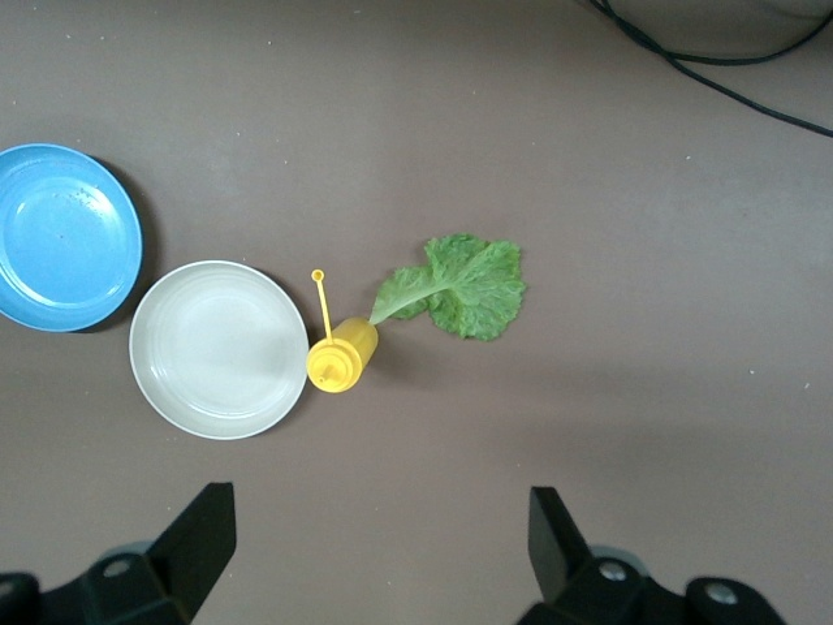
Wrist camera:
Trimming a strip off just one side edge, which side, left or right, would you crop to cut out the leaf but keep the yellow bottle @ [336, 361]?
Answer: right
In the camera view, does sliding the leaf toward the yellow bottle @ [336, 361] mean moving it right or left?
Answer: left
